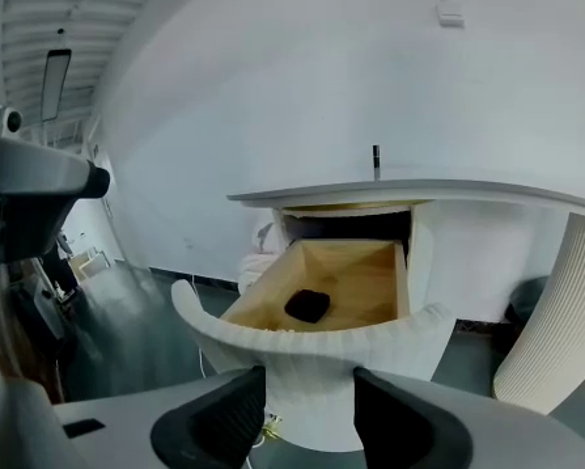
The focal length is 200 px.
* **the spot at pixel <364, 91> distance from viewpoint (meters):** 0.65
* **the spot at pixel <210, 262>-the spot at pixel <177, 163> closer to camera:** spot at pixel <177, 163>
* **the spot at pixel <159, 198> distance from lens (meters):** 1.57
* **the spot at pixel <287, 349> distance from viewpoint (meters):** 0.09
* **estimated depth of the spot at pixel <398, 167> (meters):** 0.67
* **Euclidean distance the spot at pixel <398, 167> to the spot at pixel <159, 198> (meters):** 1.78
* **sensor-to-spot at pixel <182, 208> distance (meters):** 1.44
